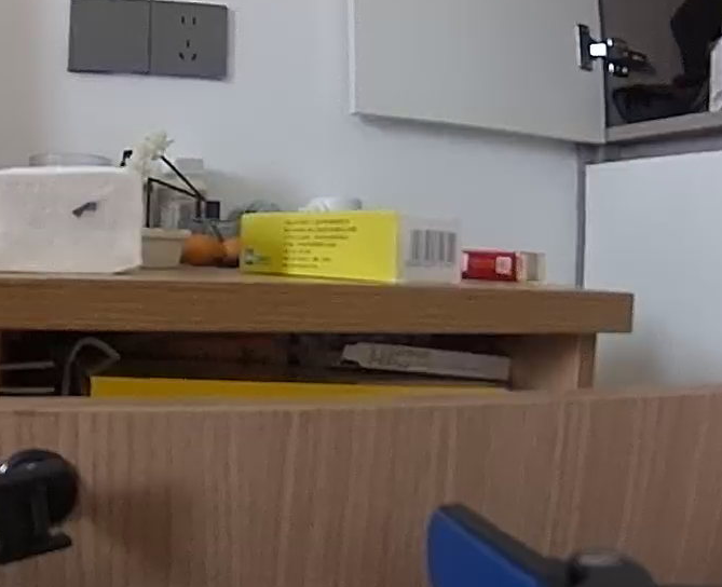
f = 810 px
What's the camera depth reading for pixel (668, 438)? about 28.6 centimeters
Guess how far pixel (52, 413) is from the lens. about 20.6 centimeters
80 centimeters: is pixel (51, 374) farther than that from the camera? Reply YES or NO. NO
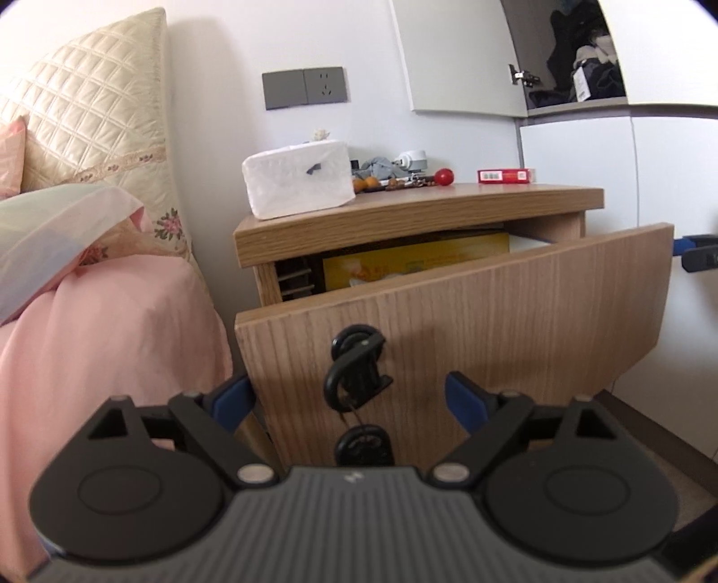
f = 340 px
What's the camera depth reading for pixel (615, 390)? about 60.8 centimeters
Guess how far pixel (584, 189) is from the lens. about 29.6 centimeters
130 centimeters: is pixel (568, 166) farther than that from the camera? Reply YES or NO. NO
